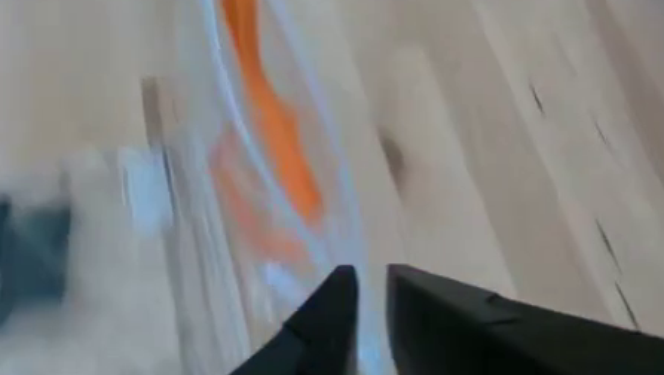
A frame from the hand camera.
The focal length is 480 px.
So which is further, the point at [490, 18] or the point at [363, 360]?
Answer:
the point at [490, 18]
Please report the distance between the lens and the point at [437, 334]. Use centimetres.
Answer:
~7.2 cm
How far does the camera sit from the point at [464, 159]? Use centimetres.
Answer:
~27.9 cm
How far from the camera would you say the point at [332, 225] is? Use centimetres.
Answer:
~26.3 cm
